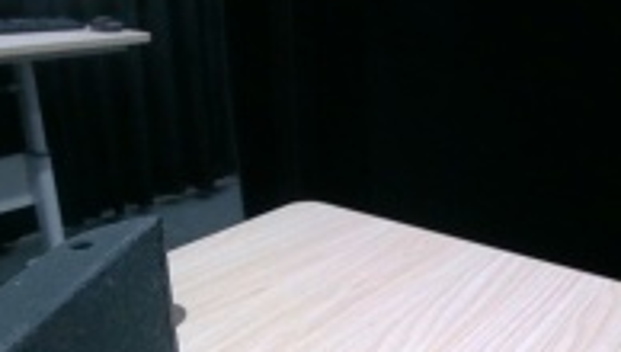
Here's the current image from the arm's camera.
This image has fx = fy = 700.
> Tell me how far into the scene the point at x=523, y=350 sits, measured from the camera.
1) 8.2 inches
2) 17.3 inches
2)
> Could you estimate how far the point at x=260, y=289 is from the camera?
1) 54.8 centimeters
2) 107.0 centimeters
1)
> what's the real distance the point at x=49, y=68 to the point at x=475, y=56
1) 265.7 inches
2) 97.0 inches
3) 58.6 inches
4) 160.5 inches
3)
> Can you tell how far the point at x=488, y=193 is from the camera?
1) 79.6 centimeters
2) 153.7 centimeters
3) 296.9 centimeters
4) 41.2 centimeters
2)
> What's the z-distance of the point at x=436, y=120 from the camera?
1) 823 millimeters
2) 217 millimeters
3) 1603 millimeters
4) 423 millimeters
3)
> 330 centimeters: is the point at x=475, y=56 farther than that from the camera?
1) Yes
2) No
2)
